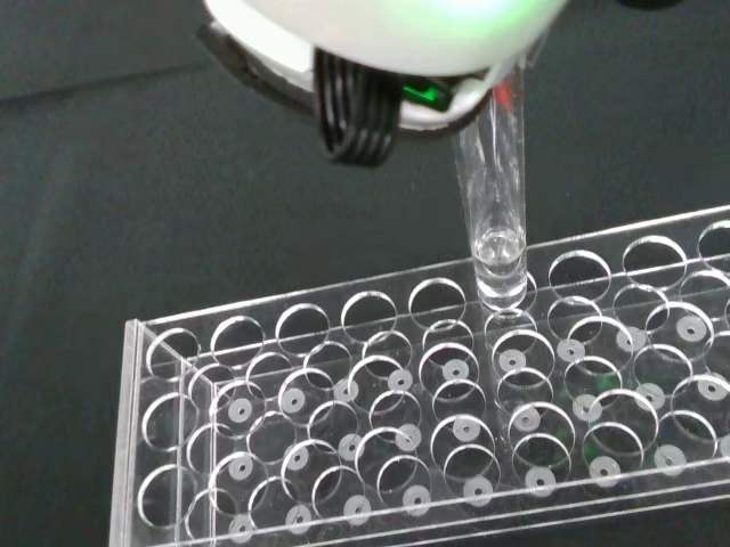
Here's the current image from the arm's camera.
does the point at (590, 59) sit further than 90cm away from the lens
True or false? False
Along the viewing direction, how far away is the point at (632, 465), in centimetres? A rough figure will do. 26
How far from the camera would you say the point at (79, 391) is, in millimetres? 331
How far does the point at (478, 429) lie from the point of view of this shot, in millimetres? 281
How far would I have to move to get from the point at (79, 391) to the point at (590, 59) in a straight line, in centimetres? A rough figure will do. 30
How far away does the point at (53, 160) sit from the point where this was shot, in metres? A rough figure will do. 0.41
